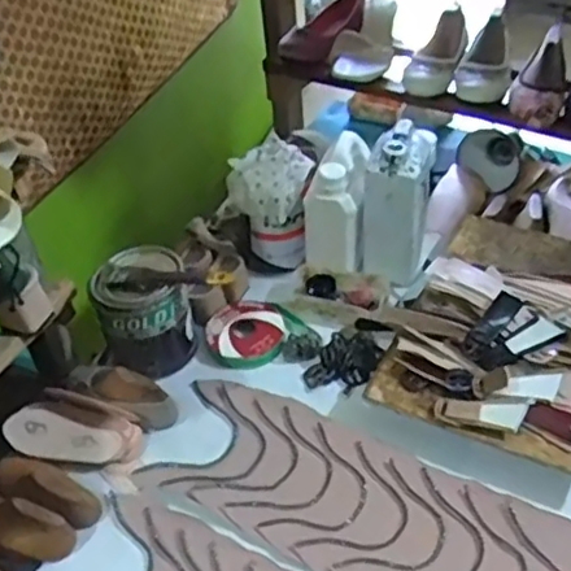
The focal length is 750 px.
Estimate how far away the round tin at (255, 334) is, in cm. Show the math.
Edges: (204, 328), (306, 328)
Actual size ≈ 13.0 cm
Size in the image = 306 - 204 = 102 px
Depth = focal length × actual size / size in the image = 750 × 13.0 / 102 = 95.6 cm
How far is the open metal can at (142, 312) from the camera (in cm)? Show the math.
Edges: (149, 245), (150, 378)
Actual size ≈ 15.9 cm
Size in the image = √((150 - 149)² + (378 - 245)²) = 133 px
Depth = focal length × actual size / size in the image = 750 × 15.9 / 133 = 89.7 cm
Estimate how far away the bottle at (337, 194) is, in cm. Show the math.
Edges: (343, 131), (331, 272)
Actual size ≈ 18.9 cm
Size in the image = √((343 - 331)² + (272 - 131)²) = 142 px
Depth = focal length × actual size / size in the image = 750 × 18.9 / 142 = 99.8 cm
